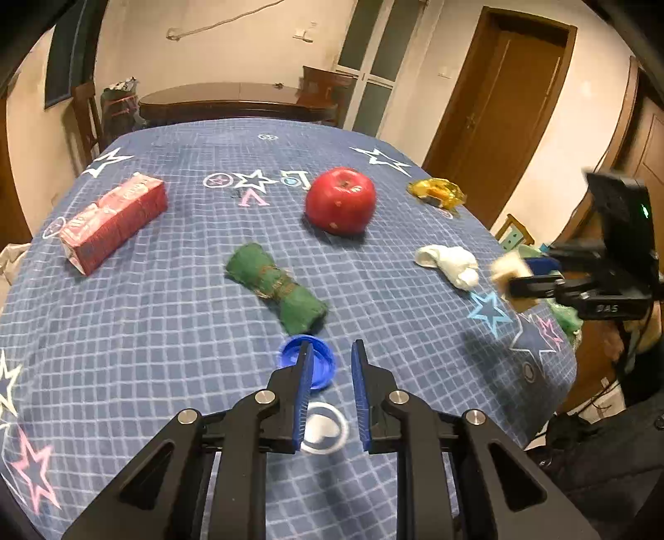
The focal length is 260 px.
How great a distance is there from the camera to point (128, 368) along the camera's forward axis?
13.7cm

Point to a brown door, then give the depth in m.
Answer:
(506, 103), 1.223 m

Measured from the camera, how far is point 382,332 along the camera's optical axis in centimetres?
22.1

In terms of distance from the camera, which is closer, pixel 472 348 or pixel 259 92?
pixel 472 348

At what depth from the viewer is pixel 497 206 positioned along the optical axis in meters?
1.398

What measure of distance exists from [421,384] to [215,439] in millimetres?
175

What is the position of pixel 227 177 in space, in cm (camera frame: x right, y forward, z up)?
(-15.9, 34.3, 16.1)

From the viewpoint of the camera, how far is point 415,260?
0.994 feet

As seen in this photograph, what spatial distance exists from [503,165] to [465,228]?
162.8 centimetres

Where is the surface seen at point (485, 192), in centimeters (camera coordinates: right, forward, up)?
(120.4, 164.0, 70.6)

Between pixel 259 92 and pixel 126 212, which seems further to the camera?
pixel 259 92

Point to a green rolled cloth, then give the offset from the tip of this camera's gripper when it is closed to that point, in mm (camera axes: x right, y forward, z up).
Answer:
[275, 287], offset (-45, 70, 31)

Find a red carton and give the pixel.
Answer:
(113, 222)

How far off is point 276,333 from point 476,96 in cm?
238.1

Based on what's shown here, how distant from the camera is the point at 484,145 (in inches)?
60.66

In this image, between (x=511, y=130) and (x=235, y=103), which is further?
(x=511, y=130)

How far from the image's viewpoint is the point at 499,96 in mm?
1261

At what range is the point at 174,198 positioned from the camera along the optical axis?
0.282 m

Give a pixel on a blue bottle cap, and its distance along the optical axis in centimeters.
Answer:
(321,367), 16.7 centimeters

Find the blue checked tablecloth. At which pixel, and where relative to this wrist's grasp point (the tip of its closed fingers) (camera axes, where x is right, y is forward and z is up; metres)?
(165, 332), offset (-0.131, 0.037, -0.005)

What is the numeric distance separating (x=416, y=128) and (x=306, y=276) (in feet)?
7.817

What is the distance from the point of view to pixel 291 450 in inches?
2.46

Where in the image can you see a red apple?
(341,200)
